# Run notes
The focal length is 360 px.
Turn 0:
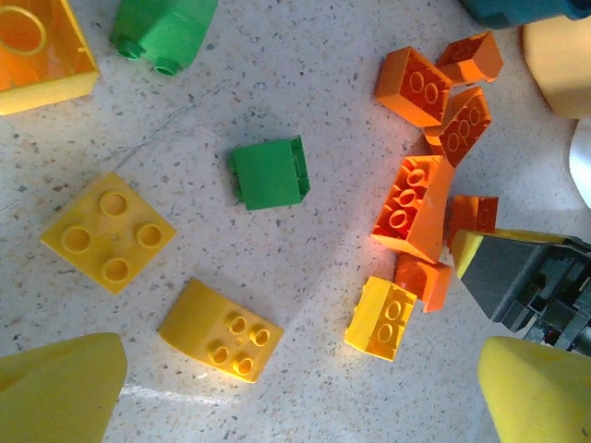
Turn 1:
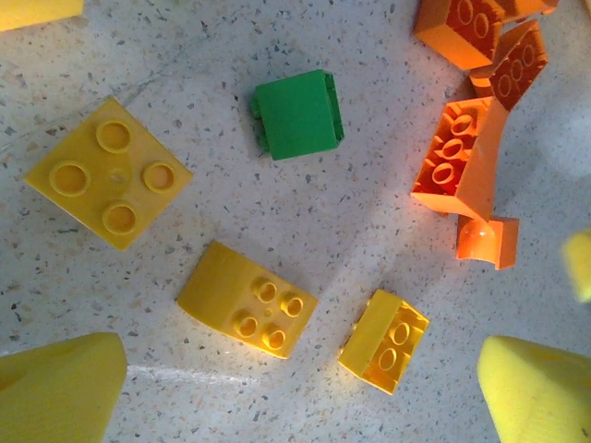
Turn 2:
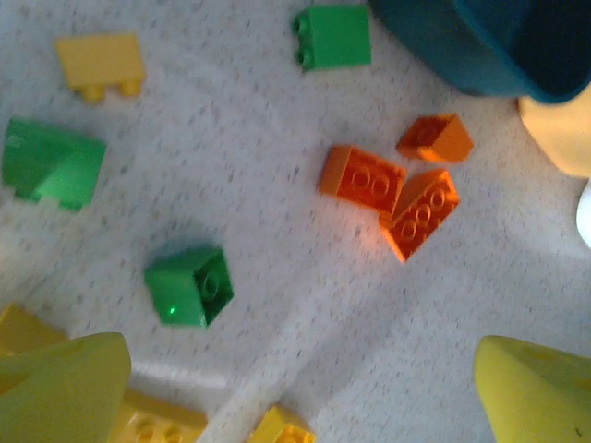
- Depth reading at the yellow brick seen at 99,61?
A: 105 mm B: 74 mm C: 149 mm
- C: 149 mm
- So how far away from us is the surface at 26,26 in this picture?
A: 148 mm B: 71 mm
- A: 148 mm
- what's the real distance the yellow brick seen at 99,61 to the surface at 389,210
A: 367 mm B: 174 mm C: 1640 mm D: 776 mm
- B: 174 mm
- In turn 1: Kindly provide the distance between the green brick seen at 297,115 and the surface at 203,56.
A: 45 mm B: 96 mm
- A: 45 mm
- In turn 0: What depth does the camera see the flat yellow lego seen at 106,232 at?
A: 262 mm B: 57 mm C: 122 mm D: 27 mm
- C: 122 mm
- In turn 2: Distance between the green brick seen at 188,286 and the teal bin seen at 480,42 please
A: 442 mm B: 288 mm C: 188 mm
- C: 188 mm
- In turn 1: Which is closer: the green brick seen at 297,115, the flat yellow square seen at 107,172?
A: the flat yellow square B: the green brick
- A: the flat yellow square
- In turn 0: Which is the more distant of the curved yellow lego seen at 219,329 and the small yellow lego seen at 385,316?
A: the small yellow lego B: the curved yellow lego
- A: the small yellow lego
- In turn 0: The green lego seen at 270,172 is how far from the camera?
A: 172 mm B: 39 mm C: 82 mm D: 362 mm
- A: 172 mm
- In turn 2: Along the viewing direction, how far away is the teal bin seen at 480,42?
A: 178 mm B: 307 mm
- A: 178 mm
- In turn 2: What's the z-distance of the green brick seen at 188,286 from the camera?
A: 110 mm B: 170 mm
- B: 170 mm
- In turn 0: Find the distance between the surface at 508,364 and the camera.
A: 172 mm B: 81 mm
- B: 81 mm
